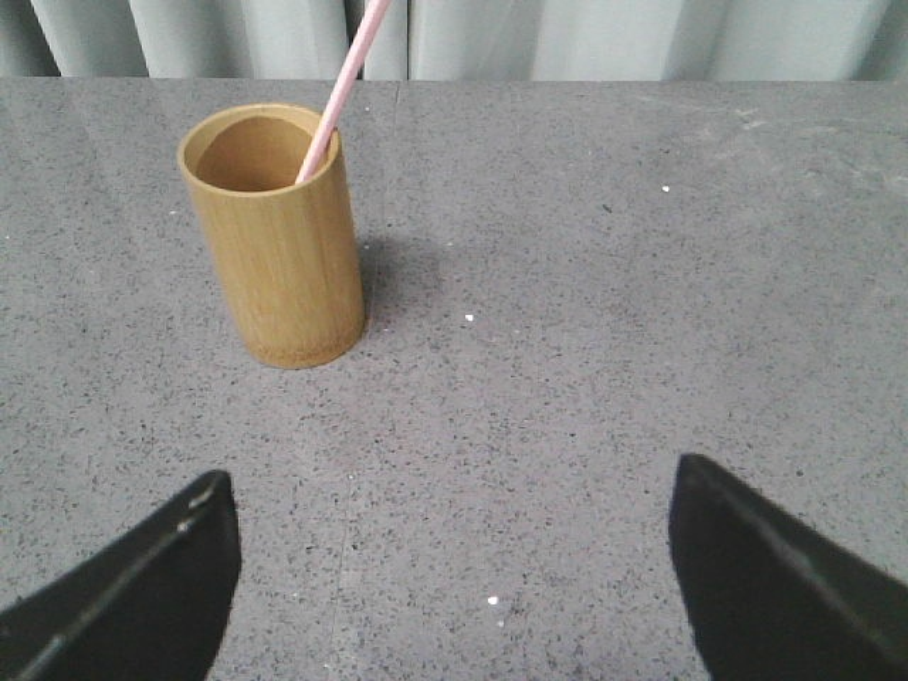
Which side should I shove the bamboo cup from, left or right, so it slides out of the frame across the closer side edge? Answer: Right
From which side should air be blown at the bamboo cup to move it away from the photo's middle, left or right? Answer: Right
